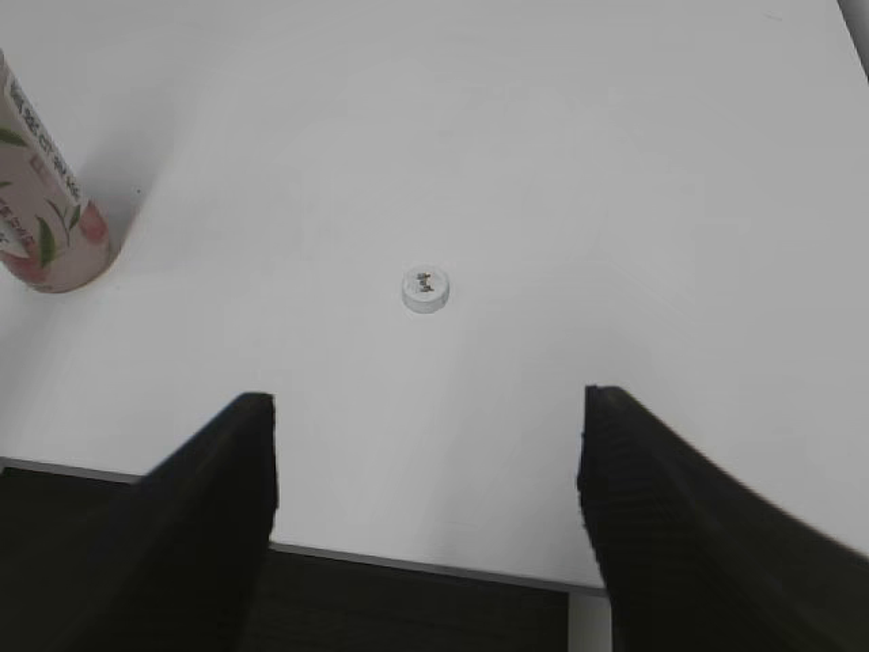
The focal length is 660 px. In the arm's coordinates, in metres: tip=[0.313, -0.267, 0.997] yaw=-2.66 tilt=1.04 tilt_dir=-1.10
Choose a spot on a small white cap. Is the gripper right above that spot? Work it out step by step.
Small white cap: at (427, 284)
Going straight down, the gripper lands at: (413, 647)
Gap right in the picture ~ 0.006 m
Gap up in the picture ~ 0.200 m
Picture right, in the arm's axes = (cos(yaw), sin(yaw)) = (cos(-2.66), sin(-2.66)) = (-0.886, -0.463)
Picture up, in the arm's axes = (-sin(yaw), cos(yaw)) = (0.463, -0.886)
Move = gap right * picture right + gap up * picture up = 0.006 * (-0.886, -0.463) + 0.200 * (0.463, -0.886) = (0.087, -0.180) m
New position = tip + move = (0.313, -0.267) + (0.087, -0.180) = (0.400, -0.447) m
Length of the move = sqrt(0.087**2 + (-0.180)**2) = 0.200 m
Lined up (within 0.02 m)? 0.200 >= 0.02, so no
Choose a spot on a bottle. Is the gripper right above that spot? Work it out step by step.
Bottle: at (56, 245)
Going straight down, the gripper lands at: (413, 647)
Gap right in the picture ~ -0.214 m
Gap up in the picture ~ 0.214 m
Picture right, in the arm's axes = (cos(yaw), sin(yaw)) = (cos(-2.66), sin(-2.66)) = (-0.886, -0.463)
Picture up, in the arm's axes = (-sin(yaw), cos(yaw)) = (0.463, -0.886)
Move = gap right * picture right + gap up * picture up = -0.214 * (-0.886, -0.463) + 0.214 * (0.463, -0.886) = (0.289, -0.091) m
New position = tip + move = (0.313, -0.267) + (0.289, -0.091) = (0.602, -0.358) m
Length of the move = sqrt(0.289**2 + (-0.091)**2) = 0.303 m
Lined up (within 0.02 m)? 0.303 >= 0.02, so no
